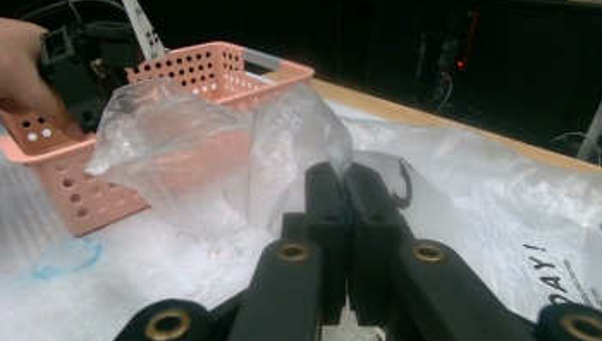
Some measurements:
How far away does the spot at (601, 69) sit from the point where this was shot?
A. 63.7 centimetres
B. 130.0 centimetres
B
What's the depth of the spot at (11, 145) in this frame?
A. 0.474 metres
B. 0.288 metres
B
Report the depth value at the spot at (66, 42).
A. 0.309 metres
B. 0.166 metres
A
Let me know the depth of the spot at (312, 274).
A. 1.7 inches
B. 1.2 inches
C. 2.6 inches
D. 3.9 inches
C
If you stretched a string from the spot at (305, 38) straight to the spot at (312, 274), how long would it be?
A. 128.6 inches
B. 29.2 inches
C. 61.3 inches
C
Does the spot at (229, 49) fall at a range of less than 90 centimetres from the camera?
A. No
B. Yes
B
